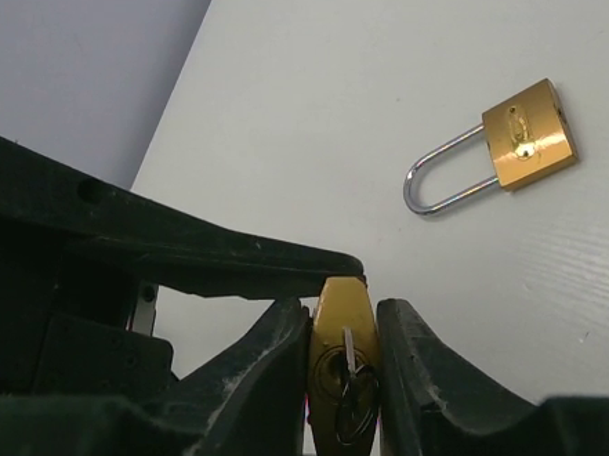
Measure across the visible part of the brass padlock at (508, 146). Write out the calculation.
Real size ≈ 11.6 cm
Edge pixels: (405, 198), (564, 118)
Size in the image = √((564 − 405)² + (198 − 118)²) = 178 px
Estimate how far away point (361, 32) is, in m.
0.475
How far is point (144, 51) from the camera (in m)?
0.714
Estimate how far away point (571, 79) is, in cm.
32.3
